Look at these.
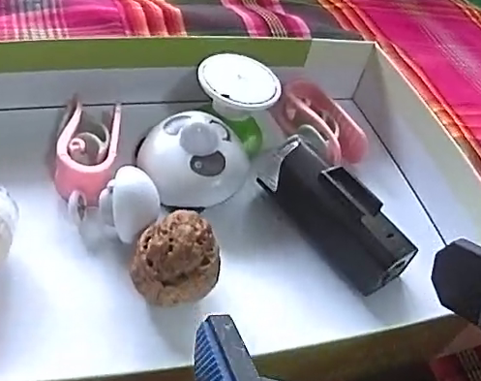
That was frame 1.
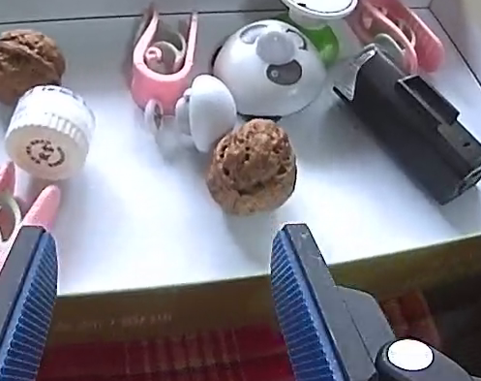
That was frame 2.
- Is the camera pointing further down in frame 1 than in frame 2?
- No
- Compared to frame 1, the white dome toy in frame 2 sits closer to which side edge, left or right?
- Right
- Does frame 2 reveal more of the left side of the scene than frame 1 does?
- Yes
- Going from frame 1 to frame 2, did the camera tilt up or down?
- Down
